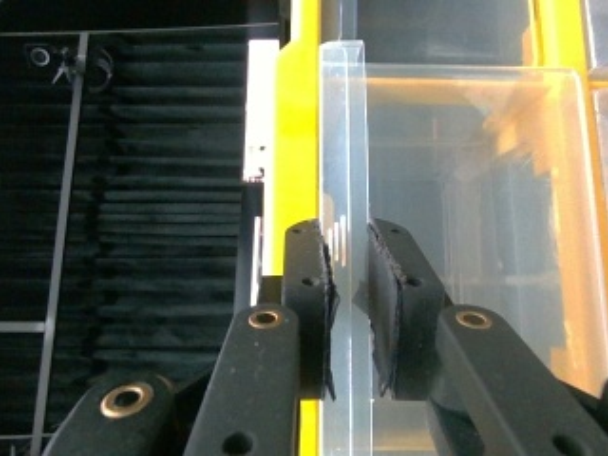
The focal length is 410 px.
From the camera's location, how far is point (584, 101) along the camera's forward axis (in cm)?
12.7

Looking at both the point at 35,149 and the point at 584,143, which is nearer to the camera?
the point at 584,143

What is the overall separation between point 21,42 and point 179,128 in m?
0.864

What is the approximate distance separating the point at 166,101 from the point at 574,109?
215.4 centimetres

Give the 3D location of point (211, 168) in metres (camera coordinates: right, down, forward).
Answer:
(-0.455, -0.296, 2.045)

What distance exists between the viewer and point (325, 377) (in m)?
0.083

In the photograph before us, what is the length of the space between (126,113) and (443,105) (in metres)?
2.185

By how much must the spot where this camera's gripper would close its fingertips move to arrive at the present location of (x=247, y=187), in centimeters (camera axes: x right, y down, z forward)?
(-23.0, -16.8, 151.0)

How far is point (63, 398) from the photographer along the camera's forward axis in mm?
1907

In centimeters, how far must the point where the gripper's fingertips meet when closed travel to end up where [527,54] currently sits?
10.5

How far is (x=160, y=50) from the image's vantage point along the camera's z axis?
207.3 centimetres

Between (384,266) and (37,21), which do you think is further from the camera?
(37,21)

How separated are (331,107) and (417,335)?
5.6 cm

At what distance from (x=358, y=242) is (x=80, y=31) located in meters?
1.525

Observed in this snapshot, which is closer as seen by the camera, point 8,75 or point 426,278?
point 426,278

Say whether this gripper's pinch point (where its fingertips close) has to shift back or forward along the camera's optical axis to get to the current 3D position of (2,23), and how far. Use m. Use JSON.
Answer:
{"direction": "forward", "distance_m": 1.166}

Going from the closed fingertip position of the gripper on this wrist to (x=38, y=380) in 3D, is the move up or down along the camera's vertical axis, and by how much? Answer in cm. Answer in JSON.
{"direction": "down", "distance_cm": 69.2}

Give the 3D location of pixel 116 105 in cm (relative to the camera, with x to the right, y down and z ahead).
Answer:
(-92.5, -60.7, 204.1)

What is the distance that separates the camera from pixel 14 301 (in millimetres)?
1927

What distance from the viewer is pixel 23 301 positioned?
1930 mm

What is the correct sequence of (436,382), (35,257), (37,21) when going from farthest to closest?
(35,257) → (37,21) → (436,382)

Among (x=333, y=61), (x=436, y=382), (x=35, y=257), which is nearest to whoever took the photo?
(x=436, y=382)

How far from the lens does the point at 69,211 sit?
198.3cm

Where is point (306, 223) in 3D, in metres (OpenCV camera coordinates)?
(0.001, -0.001, 0.105)

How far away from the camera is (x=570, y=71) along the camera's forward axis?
134 mm

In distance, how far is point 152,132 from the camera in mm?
2059

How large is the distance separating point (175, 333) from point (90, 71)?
4.458 ft
